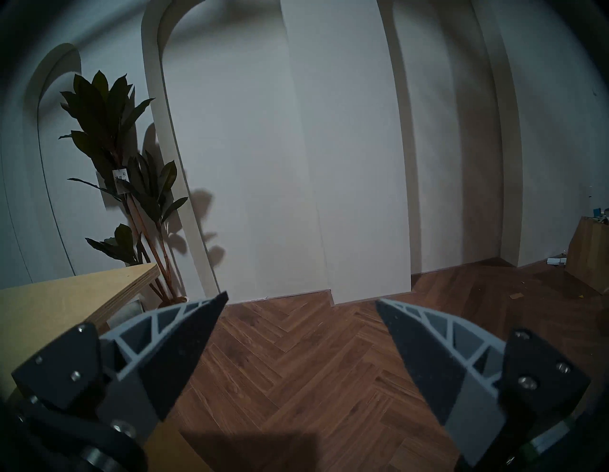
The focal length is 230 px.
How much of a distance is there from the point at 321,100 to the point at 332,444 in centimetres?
143.3

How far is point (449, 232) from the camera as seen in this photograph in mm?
1492

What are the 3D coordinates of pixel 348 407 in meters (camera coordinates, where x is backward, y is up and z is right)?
(-0.778, -0.625, 0.171)

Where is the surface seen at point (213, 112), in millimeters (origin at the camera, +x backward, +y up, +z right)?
(-1312, 740, -525)

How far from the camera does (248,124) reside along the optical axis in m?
1.33

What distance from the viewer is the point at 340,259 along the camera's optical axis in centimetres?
135.3

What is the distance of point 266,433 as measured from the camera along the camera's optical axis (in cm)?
72.6

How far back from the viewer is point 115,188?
3.500 feet

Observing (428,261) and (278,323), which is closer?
(278,323)

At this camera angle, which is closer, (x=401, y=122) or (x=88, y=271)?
(x=401, y=122)

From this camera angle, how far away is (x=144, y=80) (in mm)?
1079

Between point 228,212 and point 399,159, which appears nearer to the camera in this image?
point 399,159

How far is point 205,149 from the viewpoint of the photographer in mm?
1376

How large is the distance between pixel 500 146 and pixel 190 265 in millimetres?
2142

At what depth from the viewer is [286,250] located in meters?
1.54

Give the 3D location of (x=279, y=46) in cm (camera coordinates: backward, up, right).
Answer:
(-119.6, 108.8, -12.4)

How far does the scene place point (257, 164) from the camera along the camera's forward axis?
54.83 inches

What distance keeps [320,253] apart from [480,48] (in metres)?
1.73

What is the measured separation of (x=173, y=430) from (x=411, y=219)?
154.5 cm

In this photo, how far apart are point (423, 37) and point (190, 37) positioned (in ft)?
4.64

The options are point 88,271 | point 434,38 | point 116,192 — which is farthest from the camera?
point 88,271

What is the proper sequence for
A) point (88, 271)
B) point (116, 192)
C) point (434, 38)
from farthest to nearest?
point (88, 271), point (434, 38), point (116, 192)

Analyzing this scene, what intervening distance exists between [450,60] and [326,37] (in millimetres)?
819
